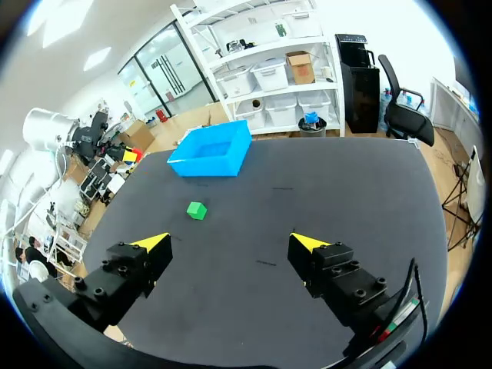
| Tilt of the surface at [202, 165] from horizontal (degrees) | 90° |
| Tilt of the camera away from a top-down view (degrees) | 44° |
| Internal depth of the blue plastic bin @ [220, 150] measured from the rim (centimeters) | 7 centimetres |
